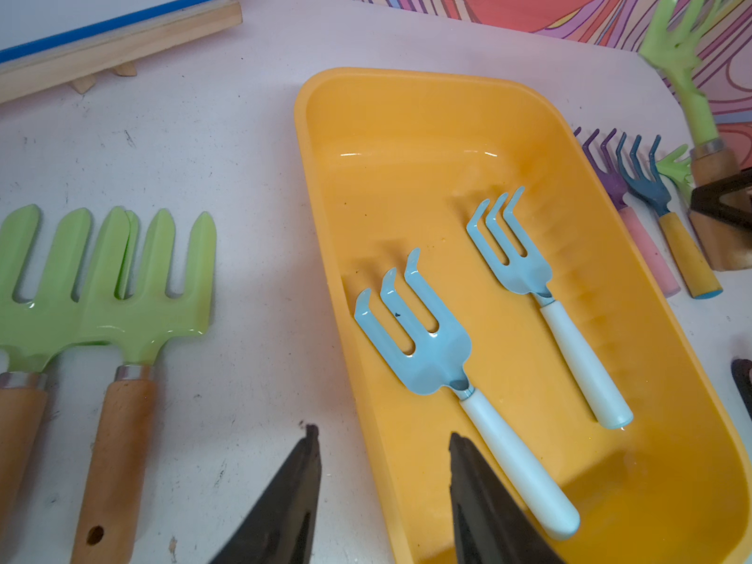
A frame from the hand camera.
Q1. In a straight line, how far is the green fork near (138, 322) from the fingertips? Use centimetres.
A1. About 17.6 centimeters.

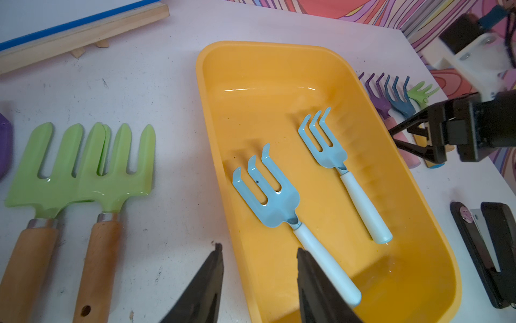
Q2. In a straight line, how far is the light blue hand rake near (275, 213) from the fingertips? Use centimetres.
A2. About 14.2 centimeters.

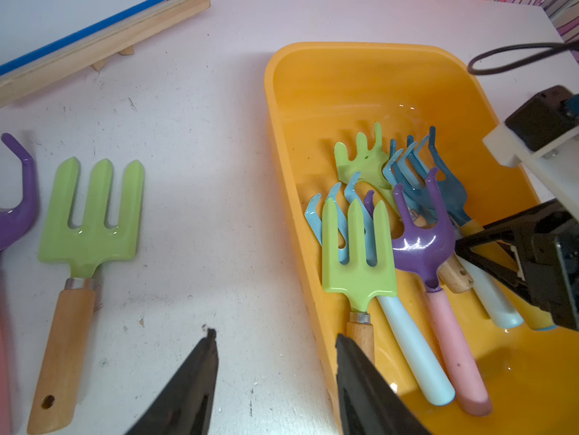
Q3. In a straight line, how far is the light green hand rake near (86, 245) from the fingertips? Use centimetres.
A3. About 18.7 centimeters.

